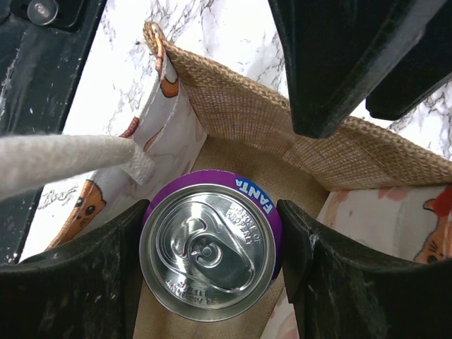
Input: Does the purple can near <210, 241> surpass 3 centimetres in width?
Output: Yes.
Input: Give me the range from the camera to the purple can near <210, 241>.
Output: 10.8 centimetres.
